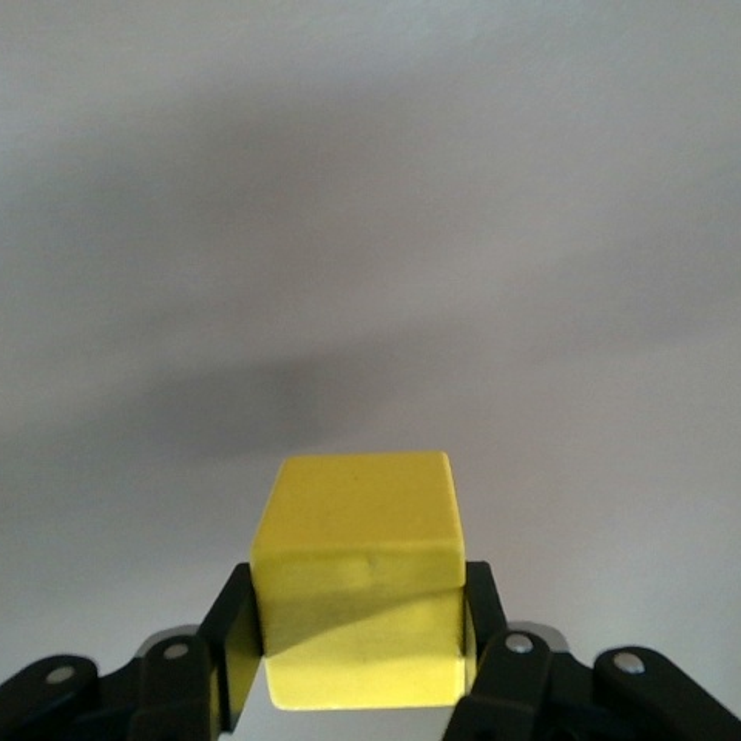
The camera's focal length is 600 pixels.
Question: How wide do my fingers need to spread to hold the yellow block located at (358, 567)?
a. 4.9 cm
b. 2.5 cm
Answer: a

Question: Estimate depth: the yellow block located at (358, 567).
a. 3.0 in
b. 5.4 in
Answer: b

